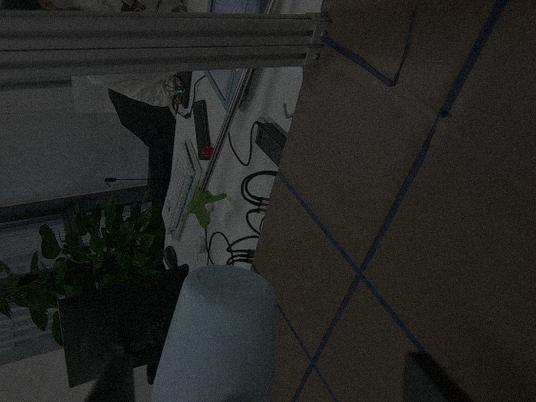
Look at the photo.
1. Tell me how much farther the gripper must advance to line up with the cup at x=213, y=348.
94 millimeters
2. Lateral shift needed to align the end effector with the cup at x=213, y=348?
24 millimeters to the left
